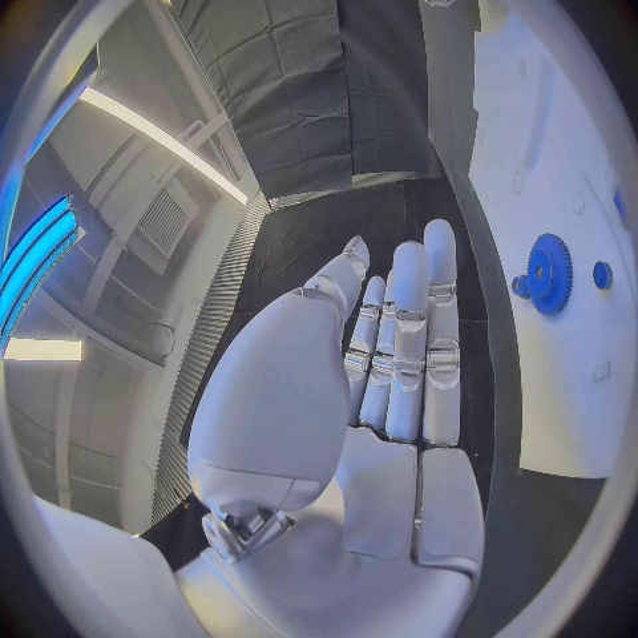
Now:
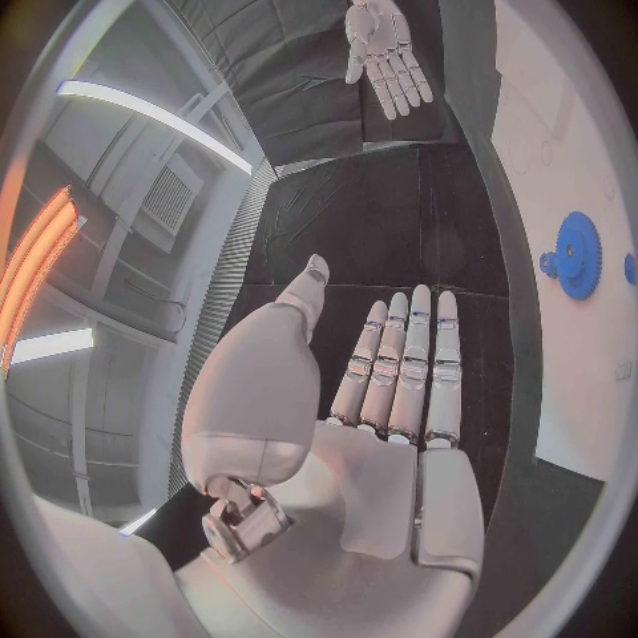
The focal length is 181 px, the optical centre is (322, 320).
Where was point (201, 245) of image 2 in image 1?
[194, 270]
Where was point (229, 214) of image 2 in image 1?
[222, 242]
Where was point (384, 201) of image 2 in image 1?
[372, 235]
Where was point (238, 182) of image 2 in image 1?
[233, 212]
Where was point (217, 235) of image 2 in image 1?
[210, 262]
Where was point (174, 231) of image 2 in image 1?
[168, 254]
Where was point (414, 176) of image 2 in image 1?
[400, 210]
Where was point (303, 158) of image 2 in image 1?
[296, 191]
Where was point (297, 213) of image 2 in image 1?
[288, 245]
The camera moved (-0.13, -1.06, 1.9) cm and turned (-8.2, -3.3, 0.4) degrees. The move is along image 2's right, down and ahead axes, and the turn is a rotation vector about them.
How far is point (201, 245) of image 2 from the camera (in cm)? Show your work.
Same point in image 1: (194, 270)
Lens distortion: too large to triangulate
Estimated depth ≈ 149.1 cm
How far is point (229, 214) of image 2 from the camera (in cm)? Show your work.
Same point in image 1: (222, 242)
Lens distortion: too large to triangulate
Estimated depth ≈ 151.5 cm
